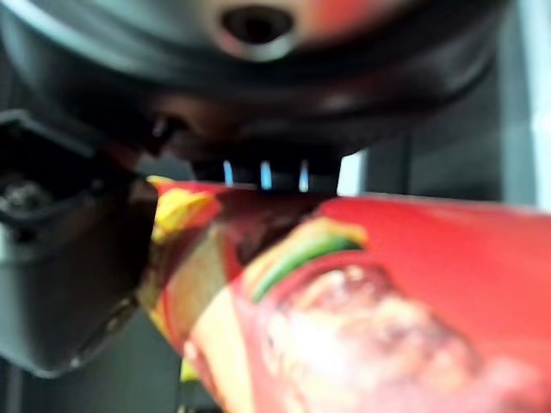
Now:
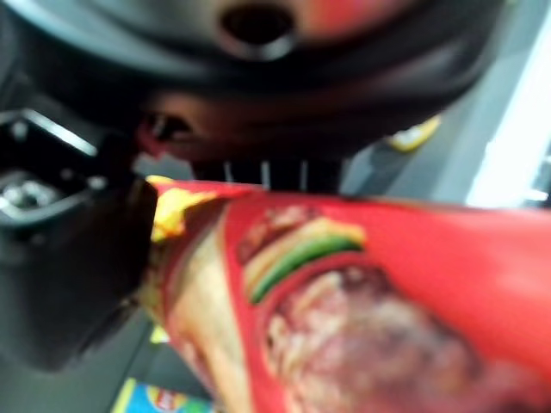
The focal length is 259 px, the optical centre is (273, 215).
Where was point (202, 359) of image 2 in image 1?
on the gripper
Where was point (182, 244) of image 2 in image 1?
on the gripper
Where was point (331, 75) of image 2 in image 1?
on the gripper
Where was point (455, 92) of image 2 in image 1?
on the gripper
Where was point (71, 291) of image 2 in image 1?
on the gripper
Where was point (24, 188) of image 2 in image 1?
moved
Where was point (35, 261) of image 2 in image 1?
on the gripper
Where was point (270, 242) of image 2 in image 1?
moved
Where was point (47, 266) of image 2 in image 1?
on the gripper
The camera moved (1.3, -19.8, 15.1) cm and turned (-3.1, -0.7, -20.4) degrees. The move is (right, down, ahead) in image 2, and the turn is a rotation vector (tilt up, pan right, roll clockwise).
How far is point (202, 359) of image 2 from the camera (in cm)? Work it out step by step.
In image 1: it moves with the camera, so can't triangulate
Depth by eye ~ 7.5 cm
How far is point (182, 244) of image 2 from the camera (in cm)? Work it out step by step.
In image 1: it moves with the camera, so can't triangulate
Depth by eye ~ 8.7 cm
